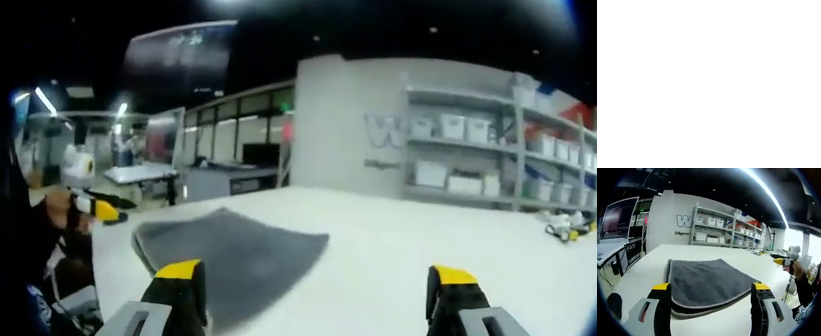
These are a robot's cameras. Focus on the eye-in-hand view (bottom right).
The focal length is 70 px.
**What's the depth of the dark grey folded towel at (709, 280) in this frame?**
Around 1 foot

**Find the depth of pixel (769, 251).**
Around 4 feet

**If you measured from the camera, would pixel (719, 241) or pixel (669, 226) be closer?**
Pixel (669, 226)

**Pixel (771, 259) is how far from the camera?**
Around 3 feet

**If I'm looking through this camera, how far away is pixel (724, 216)?**
Around 9 feet

**Find which of pixel (674, 251) and pixel (673, 207) lies farther from the camera.**
Pixel (673, 207)

**Taking depth into account, what's the distance between pixel (771, 259) and pixel (674, 251)?**
Around 4 feet

